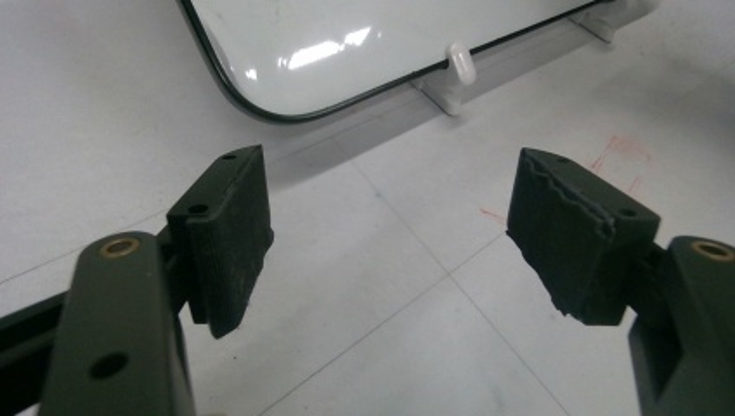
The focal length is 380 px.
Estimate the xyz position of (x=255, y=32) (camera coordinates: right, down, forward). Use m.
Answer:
(-0.044, -0.070, 0.148)

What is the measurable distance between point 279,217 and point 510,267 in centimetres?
10.6

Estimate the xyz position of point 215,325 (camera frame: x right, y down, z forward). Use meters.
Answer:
(-0.034, 0.026, 0.084)

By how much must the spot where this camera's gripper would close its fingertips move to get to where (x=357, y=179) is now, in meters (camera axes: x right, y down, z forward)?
(-0.009, -0.010, 0.077)

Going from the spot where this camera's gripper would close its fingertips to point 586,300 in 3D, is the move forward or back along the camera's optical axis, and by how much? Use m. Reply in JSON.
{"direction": "back", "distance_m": 0.025}

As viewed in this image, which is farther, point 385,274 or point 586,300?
point 385,274

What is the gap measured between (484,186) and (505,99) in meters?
0.07

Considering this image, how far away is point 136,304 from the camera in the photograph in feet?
0.20

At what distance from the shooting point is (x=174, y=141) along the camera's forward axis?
182mm

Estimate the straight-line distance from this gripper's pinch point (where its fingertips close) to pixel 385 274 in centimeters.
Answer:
6.1

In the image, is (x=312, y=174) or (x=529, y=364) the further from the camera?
(x=312, y=174)

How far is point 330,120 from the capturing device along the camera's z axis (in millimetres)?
204

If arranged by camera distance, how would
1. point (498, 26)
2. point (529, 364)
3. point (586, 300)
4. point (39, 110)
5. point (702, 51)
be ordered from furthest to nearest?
point (702, 51) > point (498, 26) > point (39, 110) > point (529, 364) > point (586, 300)

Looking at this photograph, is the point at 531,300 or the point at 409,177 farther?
the point at 409,177

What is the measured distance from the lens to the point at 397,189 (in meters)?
0.18

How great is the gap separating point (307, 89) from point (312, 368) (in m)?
0.11

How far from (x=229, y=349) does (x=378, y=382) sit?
0.06 m

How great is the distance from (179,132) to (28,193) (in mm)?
65

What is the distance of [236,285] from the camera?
0.280 feet

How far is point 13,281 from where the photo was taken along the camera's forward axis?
13.7cm

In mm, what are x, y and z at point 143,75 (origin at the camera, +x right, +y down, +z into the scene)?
(-122, -72, 202)

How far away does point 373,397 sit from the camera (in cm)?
13.3

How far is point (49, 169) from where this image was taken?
0.16 meters

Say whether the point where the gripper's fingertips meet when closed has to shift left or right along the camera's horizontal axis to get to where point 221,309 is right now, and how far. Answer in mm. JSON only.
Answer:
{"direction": "left", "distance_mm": 37}

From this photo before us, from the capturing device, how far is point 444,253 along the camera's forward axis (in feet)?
0.55

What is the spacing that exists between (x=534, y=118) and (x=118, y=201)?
0.23 m

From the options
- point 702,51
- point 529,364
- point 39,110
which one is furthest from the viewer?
point 702,51
